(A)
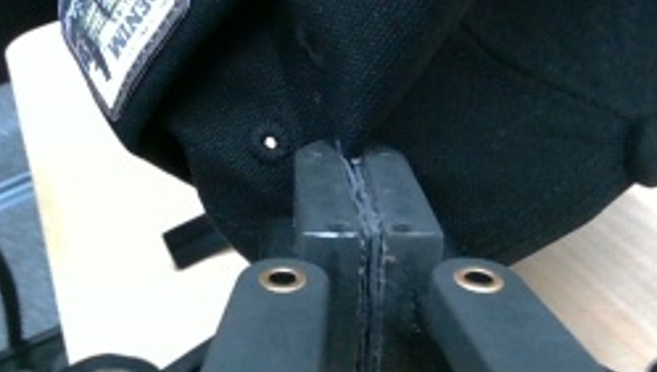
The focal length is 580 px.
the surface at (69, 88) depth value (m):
0.349
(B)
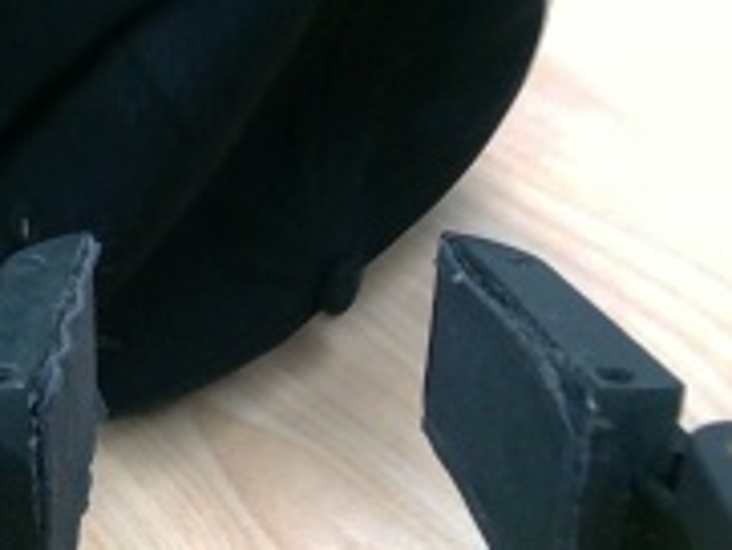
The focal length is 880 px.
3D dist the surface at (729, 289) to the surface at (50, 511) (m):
0.226
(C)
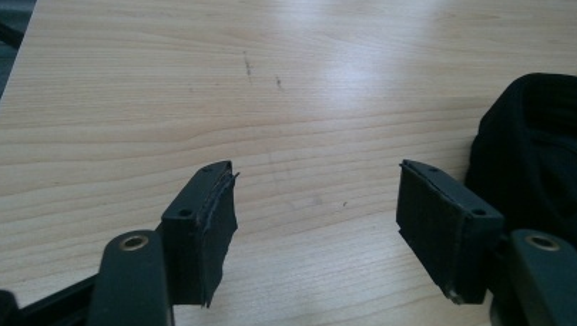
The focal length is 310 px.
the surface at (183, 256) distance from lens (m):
0.070
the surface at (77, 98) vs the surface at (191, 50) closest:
surface at (77, 98)
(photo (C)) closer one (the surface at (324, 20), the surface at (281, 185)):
surface at (281, 185)
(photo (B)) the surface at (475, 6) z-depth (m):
0.219
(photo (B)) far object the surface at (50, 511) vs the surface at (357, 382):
surface at (357, 382)
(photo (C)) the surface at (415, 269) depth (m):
0.159
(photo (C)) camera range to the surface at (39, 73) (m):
0.192
